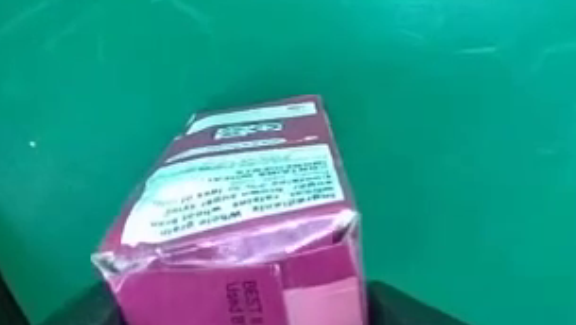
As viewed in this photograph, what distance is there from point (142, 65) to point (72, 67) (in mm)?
24

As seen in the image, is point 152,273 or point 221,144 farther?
point 221,144

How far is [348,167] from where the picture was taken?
0.21 m

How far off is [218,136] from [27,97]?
0.327ft

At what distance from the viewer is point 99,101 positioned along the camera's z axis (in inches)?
8.04

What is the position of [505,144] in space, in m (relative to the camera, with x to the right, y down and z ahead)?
(0.070, -0.005, 0.215)

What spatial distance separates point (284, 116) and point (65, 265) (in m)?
0.12

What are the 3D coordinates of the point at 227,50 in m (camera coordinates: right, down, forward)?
(-0.020, -0.037, 0.202)

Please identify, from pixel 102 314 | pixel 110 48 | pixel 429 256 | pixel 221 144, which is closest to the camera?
pixel 102 314

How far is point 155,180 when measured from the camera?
0.368 ft

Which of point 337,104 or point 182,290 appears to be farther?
point 337,104

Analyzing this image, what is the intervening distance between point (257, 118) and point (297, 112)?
1.1 cm

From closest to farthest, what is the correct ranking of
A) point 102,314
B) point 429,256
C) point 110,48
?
1. point 102,314
2. point 110,48
3. point 429,256

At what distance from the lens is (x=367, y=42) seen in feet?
0.67

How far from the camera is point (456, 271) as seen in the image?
0.23 metres

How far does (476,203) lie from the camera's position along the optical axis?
8.70 inches

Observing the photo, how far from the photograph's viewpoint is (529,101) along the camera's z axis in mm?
211

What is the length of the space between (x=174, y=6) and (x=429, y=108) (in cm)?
8.9

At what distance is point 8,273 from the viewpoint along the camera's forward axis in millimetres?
222

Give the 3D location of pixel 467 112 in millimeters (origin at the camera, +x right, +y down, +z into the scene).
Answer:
(57, -16, 211)

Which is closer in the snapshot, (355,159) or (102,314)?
(102,314)

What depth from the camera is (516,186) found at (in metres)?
0.22

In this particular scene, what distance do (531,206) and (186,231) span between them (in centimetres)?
16.4
